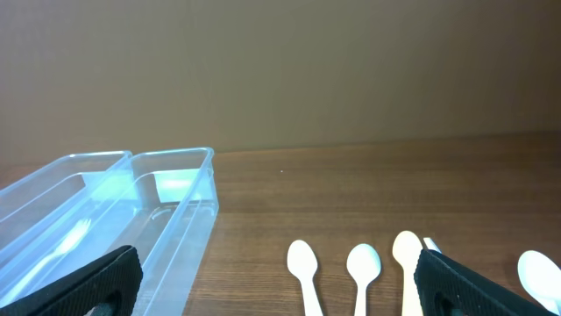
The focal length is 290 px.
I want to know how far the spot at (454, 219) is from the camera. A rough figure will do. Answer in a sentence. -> The spot at (454, 219) appears at a camera distance of 37 centimeters.
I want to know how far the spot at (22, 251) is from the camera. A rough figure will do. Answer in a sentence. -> The spot at (22, 251) appears at a camera distance of 38 centimeters.
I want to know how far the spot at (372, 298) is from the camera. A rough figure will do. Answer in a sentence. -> The spot at (372, 298) appears at a camera distance of 28 centimeters.
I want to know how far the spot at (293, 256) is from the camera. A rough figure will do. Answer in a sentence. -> The spot at (293, 256) appears at a camera distance of 33 centimeters.
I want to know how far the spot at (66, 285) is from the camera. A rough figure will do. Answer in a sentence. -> The spot at (66, 285) appears at a camera distance of 7 centimeters.
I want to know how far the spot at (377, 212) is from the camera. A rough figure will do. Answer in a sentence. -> The spot at (377, 212) appears at a camera distance of 40 centimeters.
